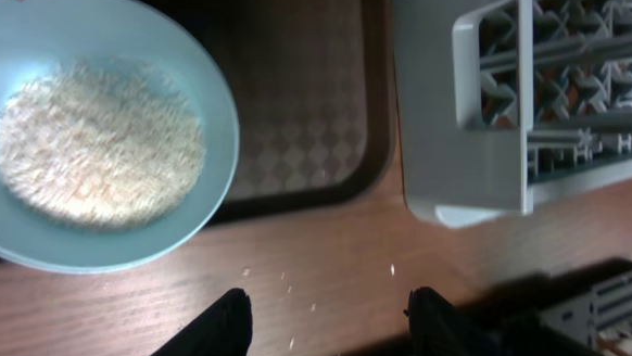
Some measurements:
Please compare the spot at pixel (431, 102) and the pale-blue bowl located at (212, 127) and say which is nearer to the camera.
pale-blue bowl located at (212, 127)
